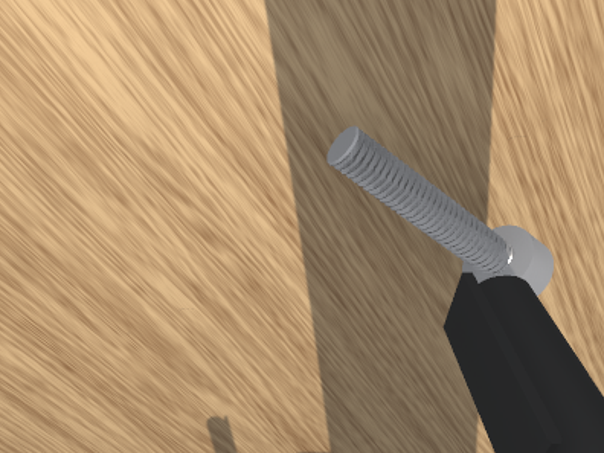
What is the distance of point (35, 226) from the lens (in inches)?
9.14

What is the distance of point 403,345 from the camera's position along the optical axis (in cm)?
30.0

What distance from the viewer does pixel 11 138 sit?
0.21 meters

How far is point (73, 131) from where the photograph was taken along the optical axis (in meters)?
0.21

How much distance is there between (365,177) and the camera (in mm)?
203

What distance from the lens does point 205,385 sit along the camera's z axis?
0.31 metres

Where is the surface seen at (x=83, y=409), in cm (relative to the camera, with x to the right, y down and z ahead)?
(-14.8, 12.4, 31.1)

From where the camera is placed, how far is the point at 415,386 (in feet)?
1.06

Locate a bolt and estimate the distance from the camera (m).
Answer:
(441, 214), 0.218 m

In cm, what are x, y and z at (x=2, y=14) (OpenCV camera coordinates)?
(-12.1, -8.5, 17.9)

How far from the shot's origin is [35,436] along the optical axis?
323mm

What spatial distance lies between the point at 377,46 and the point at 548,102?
0.08m
